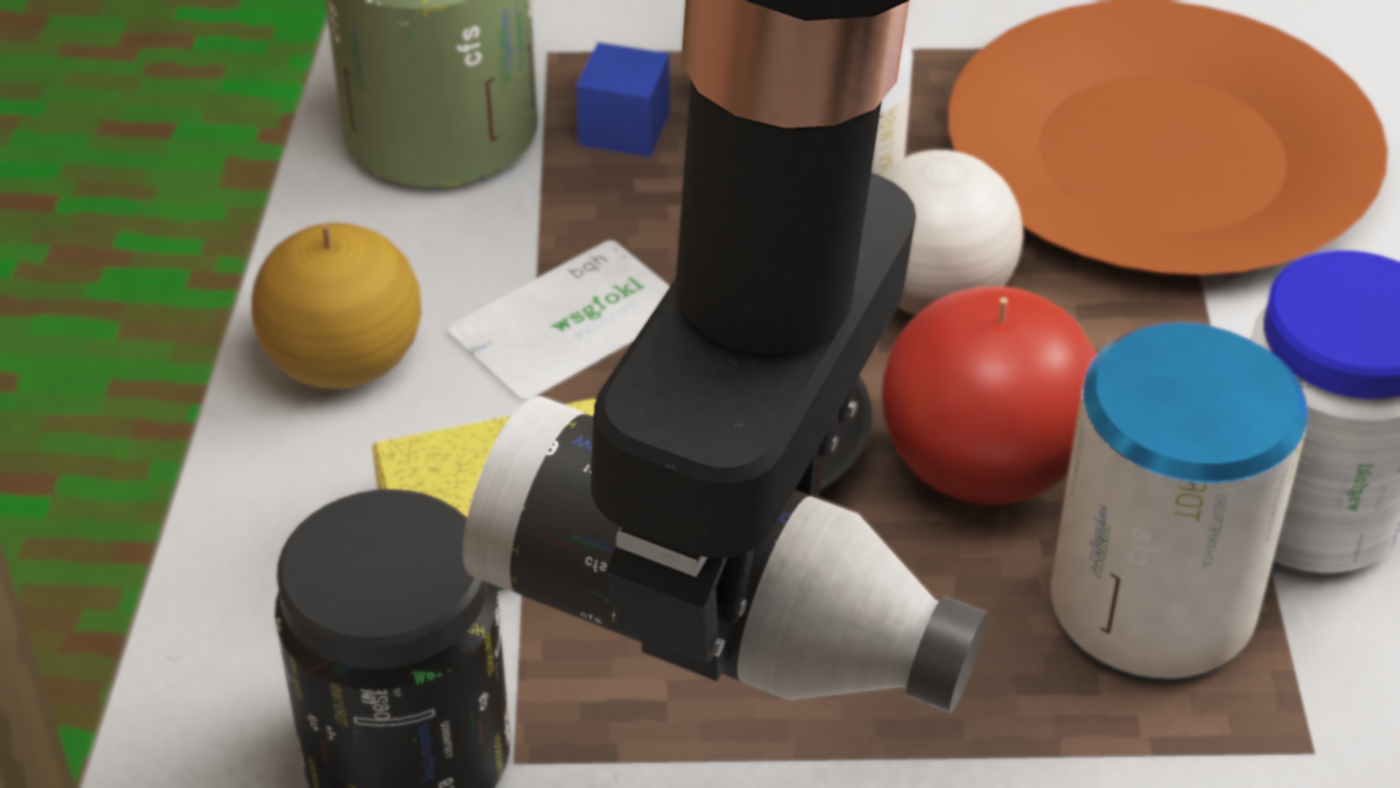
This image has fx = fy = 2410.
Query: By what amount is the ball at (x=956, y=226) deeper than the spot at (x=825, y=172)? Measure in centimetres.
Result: 38.3cm
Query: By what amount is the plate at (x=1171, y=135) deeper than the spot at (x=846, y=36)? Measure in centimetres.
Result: 54.0cm
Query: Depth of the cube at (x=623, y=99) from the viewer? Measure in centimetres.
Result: 103.5cm
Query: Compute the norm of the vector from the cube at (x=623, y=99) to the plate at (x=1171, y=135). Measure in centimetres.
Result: 24.1cm
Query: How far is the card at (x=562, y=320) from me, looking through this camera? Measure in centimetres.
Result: 97.9cm
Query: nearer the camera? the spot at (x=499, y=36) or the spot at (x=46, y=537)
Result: the spot at (x=499, y=36)
